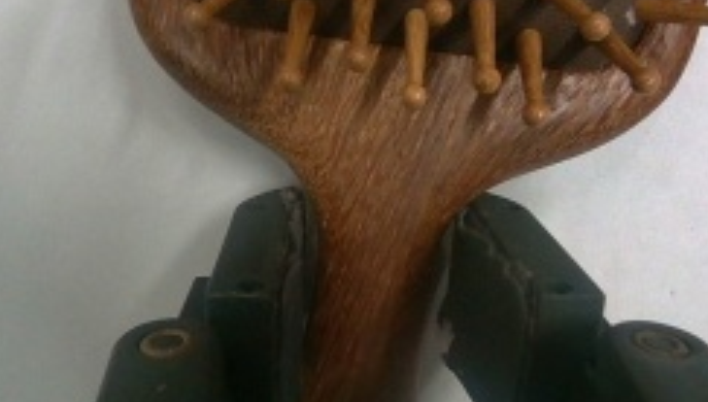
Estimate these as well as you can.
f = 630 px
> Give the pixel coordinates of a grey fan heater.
grey fan heater not visible
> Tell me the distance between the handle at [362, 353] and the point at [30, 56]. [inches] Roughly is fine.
around 3 inches
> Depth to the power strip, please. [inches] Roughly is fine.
not visible
